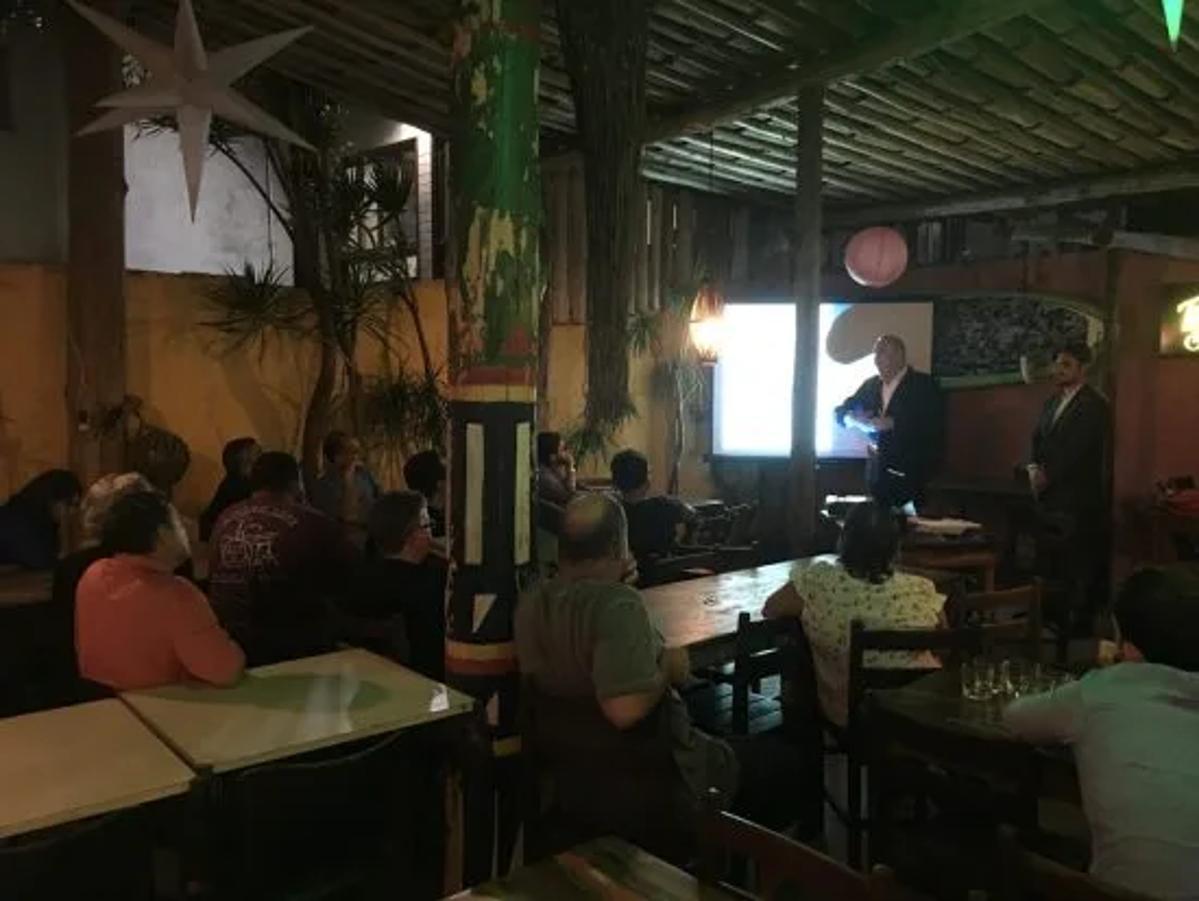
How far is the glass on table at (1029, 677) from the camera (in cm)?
306.1
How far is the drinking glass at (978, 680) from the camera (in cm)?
301.3
